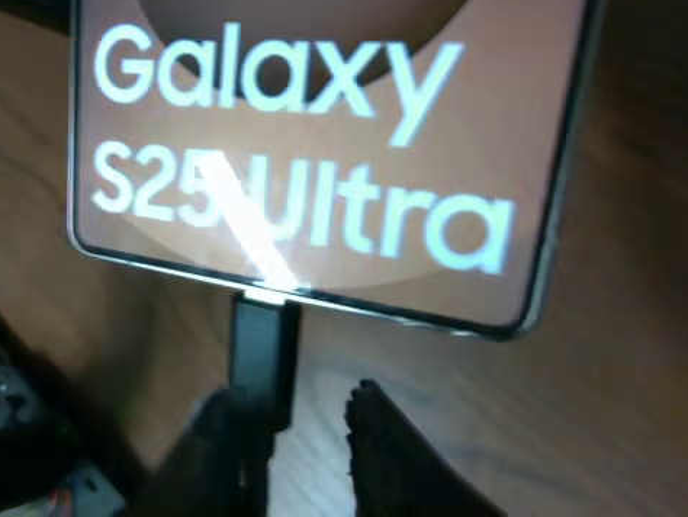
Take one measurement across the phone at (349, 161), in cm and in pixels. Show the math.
Real span ~ 7.7 cm
Edges: (69, 155), (564, 166)
Span in the image = sqrt((564 - 69)**2 + (166 - 155)**2) = 495 px
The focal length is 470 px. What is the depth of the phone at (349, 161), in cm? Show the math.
Distance from the camera = focal length * real span / span in the image = 470 * 7.7 / 495 = 7.3 cm
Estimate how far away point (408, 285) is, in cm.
7.0
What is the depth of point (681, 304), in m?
0.265
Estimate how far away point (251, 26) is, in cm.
7.1
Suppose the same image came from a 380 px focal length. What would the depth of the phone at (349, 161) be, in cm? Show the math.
Distance from the camera = focal length * real span / span in the image = 380 * 7.7 / 495 = 5.9 cm
